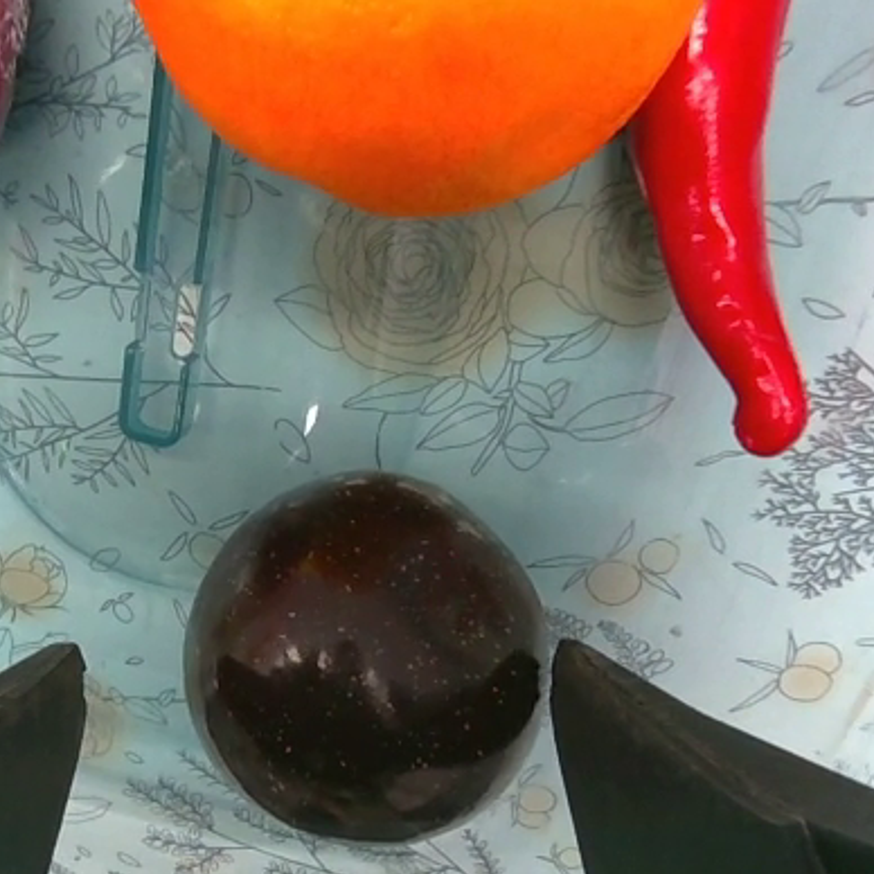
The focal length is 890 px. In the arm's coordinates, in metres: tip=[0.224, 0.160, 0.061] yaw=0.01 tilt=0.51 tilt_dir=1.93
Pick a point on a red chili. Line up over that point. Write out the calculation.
Red chili: pixel (697, 134)
Going straight down, the gripper lands at: (316, 664)
Offset right in the picture ≈ 0.053 m
Offset up in the picture ≈ 0.082 m
Picture right, in the arm's axes = (cos(yaw), sin(yaw)) = (cos(0.01), sin(0.01)) = (1.000, 0.010)
Picture up, in the arm's axes = (-sin(yaw), cos(yaw)) = (-0.010, 1.000)
Move = offset right · picture right + offset up · picture up = 0.053 · (1.000, 0.010) + 0.082 · (-0.010, 1.000) = (0.052, 0.083) m
Goal = tip + move = (0.224, 0.160) + (0.052, 0.083) = (0.276, 0.243) m
Distance to move = √(0.052² + 0.083²) = 0.098 m
Lined up before moving (within 0.02 m)? 0.098 ≥ 0.02, so no
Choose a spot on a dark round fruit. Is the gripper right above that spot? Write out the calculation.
Dark round fruit: pixel (366, 636)
Going straight down, the gripper lands at: (316, 664)
Offset right in the picture ≈ 0.010 m
Offset up in the picture ≈ 0.015 m
Picture right, in the arm's axes = (cos(yaw), sin(yaw)) = (cos(0.01), sin(0.01)) = (1.000, 0.010)
Picture up, in the arm's axes = (-sin(yaw), cos(yaw)) = (-0.010, 1.000)
Move = offset right · picture right + offset up · picture up = 0.010 · (1.000, 0.010) + 0.015 · (-0.010, 1.000) = (0.010, 0.015) m
Goal = tip + move = (0.224, 0.160) + (0.010, 0.015) = (0.234, 0.175) m
Distance to move = √(0.010² + 0.015²) = 0.018 m
Lined up (within 0.02 m)? 0.018 < 0.02, so yes
